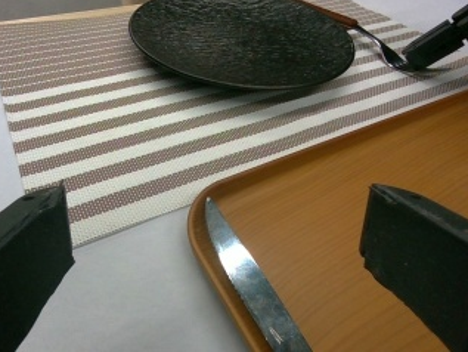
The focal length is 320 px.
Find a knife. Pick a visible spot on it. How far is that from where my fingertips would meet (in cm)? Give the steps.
Where the fingertips would meet: at (217, 196), depth ~ 11.4 cm
Knife: at (250, 283), depth ~ 14.7 cm
Ahead = object depth - fingertip depth = 14.7 - 11.4 = 3.3 cm
Right of the fingertips ~ 1.8 cm
Down from the fingertips ~ 4.2 cm
Distance = sqrt(ahead**2 + right**2 + down**2) = sqrt(3.3**2 + 1.8**2 + 4.2**2) = 5.6 cm
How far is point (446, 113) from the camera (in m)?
0.265
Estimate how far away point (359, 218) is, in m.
0.182
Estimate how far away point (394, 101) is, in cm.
27.8
